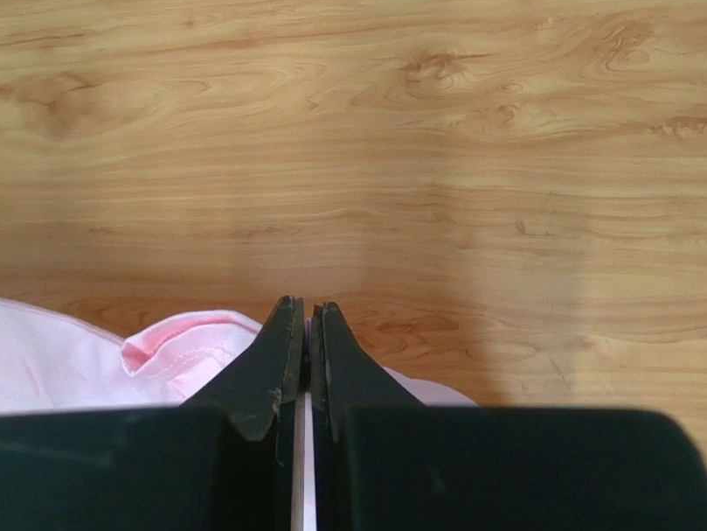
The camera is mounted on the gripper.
1. Which one's nearer, the spot at pixel (558, 6) or the spot at pixel (196, 188)? Format: JSON
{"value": "spot at pixel (558, 6)"}
2. What's the camera depth reading for the spot at pixel (459, 516), in m? Format: JSON
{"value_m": 0.031}
3. From the camera, how far is the spot at pixel (617, 369), in m? Format: JSON
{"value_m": 0.370}
4. Tell me the distance from the viewpoint to the spot at pixel (675, 189). I need it in m. Format: JSON
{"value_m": 0.359}
